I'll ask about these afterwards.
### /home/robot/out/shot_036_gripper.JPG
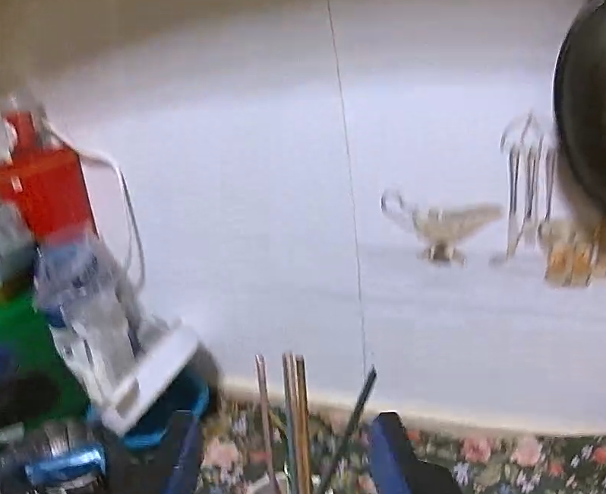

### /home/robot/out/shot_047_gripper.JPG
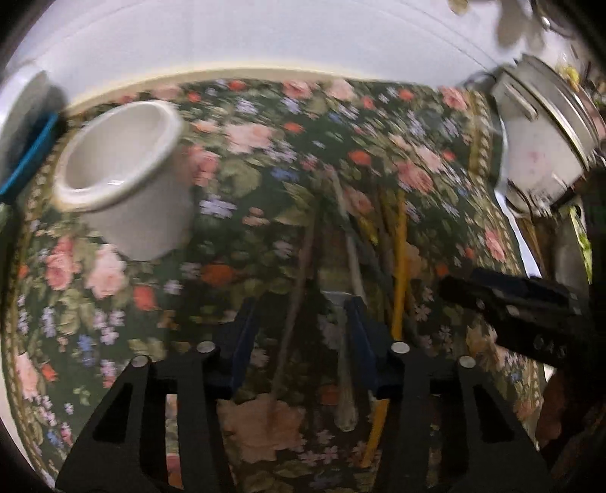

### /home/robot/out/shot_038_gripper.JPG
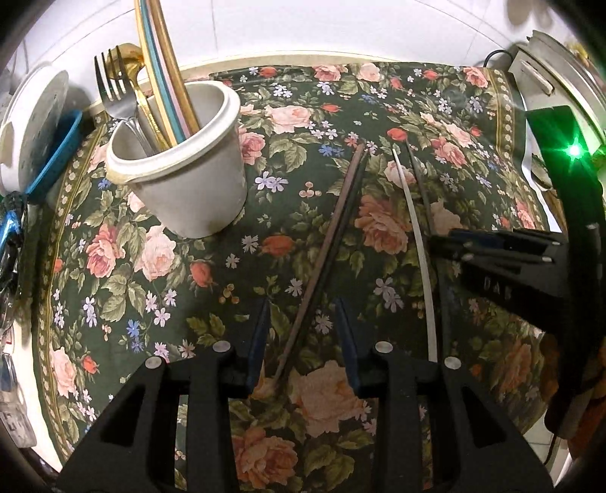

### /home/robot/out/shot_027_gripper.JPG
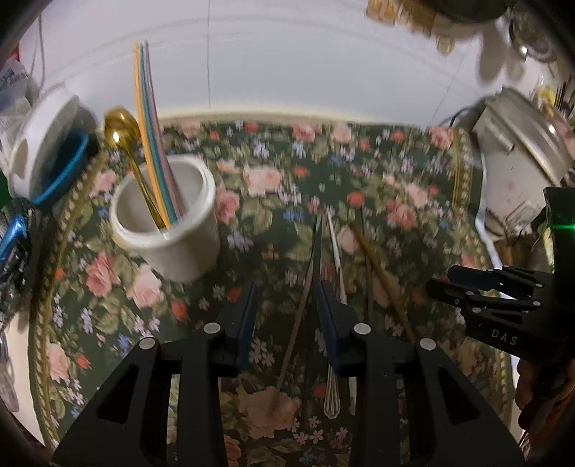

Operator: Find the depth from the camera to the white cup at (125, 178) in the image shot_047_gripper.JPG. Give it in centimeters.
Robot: approx. 8.6 centimeters
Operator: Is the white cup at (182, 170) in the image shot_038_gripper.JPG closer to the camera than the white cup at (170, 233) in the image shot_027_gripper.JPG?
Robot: yes
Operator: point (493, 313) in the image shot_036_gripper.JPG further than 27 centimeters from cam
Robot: yes
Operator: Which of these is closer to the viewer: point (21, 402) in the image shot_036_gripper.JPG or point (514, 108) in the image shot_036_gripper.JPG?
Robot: point (21, 402) in the image shot_036_gripper.JPG
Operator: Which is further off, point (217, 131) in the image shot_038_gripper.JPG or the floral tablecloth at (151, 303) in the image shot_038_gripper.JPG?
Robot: the floral tablecloth at (151, 303) in the image shot_038_gripper.JPG
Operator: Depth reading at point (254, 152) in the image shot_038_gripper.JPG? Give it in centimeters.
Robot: approx. 21.6 centimeters
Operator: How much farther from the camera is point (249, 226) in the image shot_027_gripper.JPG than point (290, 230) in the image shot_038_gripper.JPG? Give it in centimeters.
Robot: 6.8 centimeters
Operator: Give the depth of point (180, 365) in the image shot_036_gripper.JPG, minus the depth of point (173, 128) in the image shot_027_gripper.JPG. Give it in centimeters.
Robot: 26.1 centimeters
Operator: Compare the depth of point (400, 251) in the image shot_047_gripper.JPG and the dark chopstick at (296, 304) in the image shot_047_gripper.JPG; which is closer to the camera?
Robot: the dark chopstick at (296, 304) in the image shot_047_gripper.JPG
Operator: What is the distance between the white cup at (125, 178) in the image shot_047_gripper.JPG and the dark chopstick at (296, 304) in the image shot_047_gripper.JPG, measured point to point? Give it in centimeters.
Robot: approx. 14.0 centimeters
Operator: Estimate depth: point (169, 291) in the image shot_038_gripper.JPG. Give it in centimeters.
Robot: approx. 15.7 centimeters
